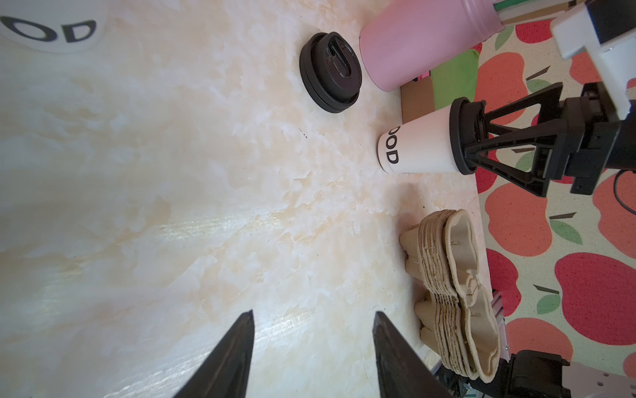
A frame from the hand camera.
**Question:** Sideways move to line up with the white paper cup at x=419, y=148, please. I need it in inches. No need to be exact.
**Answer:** Right by 5 inches

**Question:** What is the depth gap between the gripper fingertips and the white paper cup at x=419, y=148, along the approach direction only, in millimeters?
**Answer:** 214 millimeters

